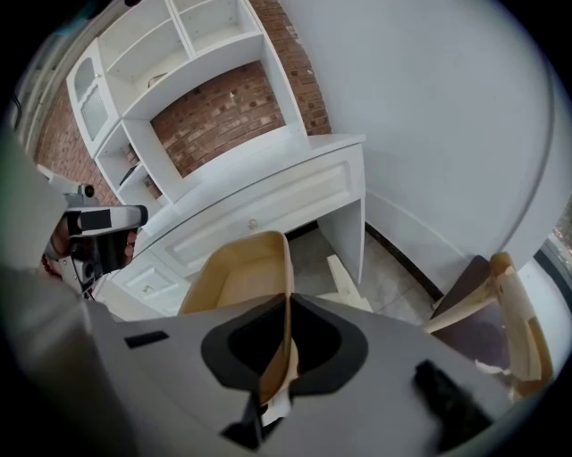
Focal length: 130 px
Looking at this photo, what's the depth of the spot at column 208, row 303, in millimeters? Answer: I'd estimate 145 mm.
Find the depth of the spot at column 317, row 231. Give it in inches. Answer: Roughly 46.0 in.
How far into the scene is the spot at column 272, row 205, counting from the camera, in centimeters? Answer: 29.7 cm from the camera.
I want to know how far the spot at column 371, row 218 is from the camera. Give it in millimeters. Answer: 847 mm or so.
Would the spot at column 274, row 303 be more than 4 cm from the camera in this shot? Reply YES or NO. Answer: YES
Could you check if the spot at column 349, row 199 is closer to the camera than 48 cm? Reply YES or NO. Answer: YES
